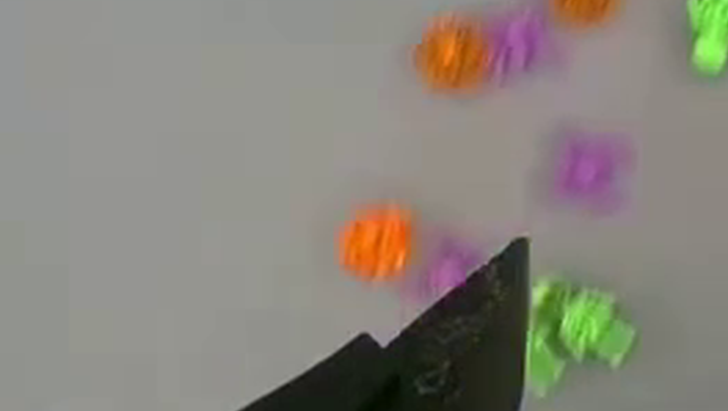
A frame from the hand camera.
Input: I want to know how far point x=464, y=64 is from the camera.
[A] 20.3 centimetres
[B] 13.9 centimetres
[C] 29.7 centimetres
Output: [C]
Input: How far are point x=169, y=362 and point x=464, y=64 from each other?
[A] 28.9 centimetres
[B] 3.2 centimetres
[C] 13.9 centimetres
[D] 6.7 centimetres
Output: [C]
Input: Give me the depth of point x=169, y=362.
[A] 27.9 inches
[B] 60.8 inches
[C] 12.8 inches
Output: [C]
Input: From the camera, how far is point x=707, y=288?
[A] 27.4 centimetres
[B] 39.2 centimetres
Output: [A]
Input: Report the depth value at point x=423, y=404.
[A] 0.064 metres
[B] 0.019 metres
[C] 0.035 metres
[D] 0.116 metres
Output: [A]
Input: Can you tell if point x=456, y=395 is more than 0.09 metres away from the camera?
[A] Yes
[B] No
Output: [B]
